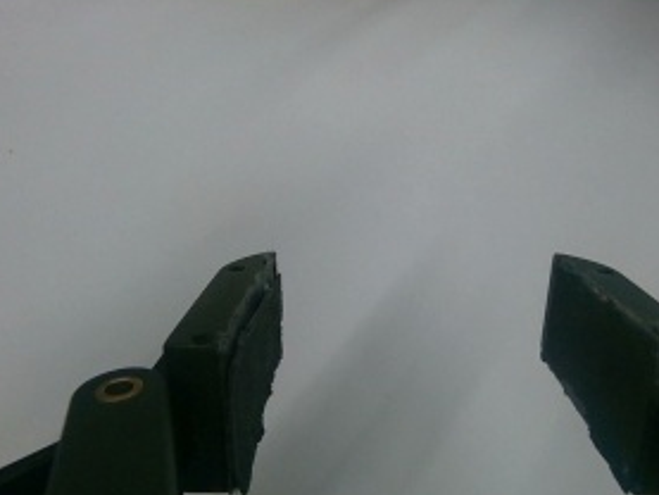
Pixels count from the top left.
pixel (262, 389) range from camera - 8.9 cm.
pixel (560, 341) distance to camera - 9.2 cm.
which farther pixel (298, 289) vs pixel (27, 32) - Pixel (27, 32).
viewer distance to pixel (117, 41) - 23.9 cm.
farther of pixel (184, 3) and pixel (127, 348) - Pixel (184, 3).
